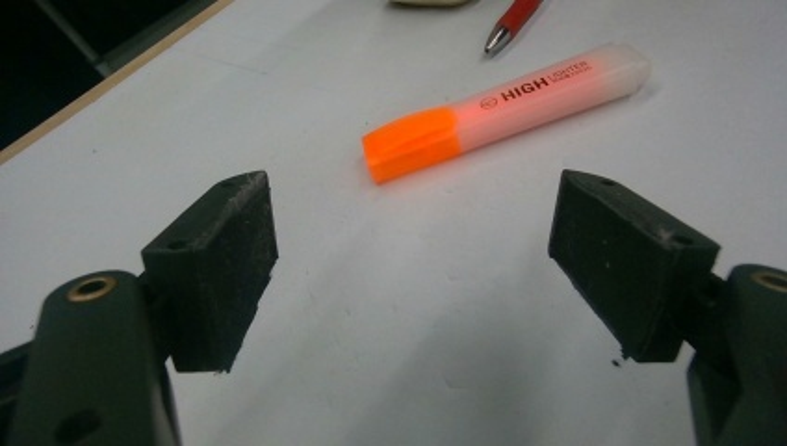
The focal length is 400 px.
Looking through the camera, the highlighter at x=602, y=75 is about 16.1 centimeters away.
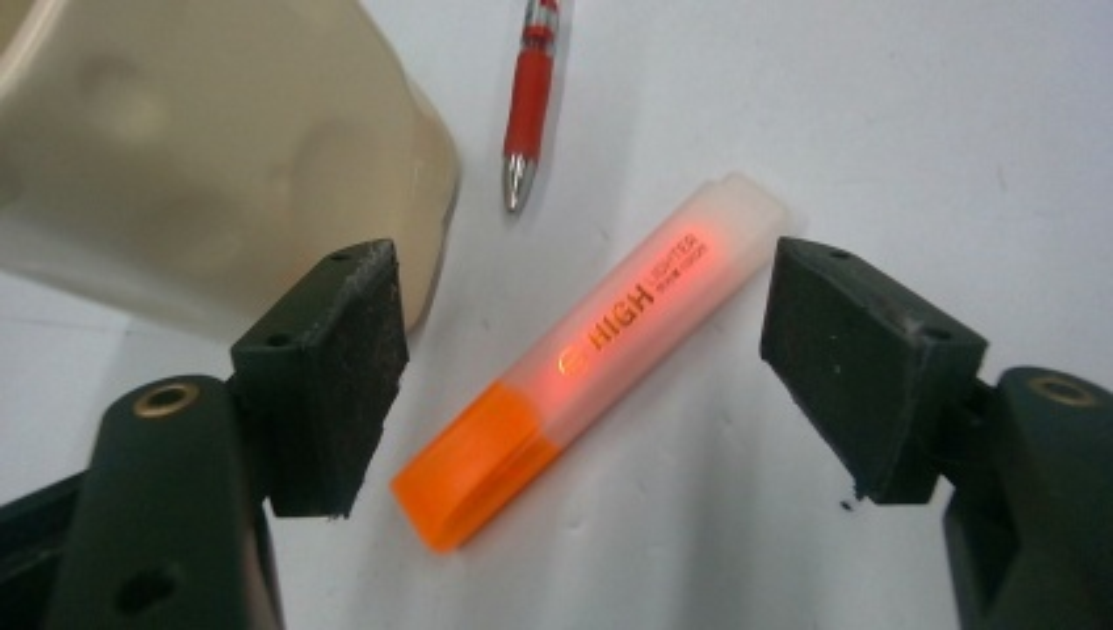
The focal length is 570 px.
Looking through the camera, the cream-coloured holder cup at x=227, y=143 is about 10.0 centimeters away.
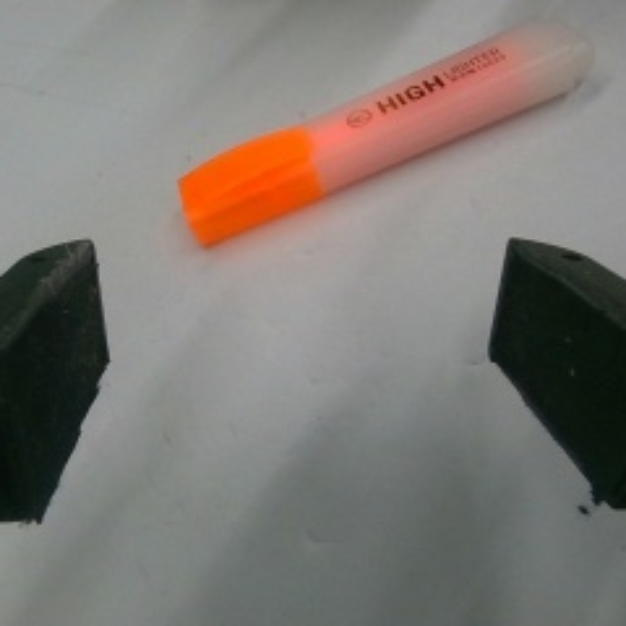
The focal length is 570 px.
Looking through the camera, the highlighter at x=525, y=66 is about 15.3 centimeters away.
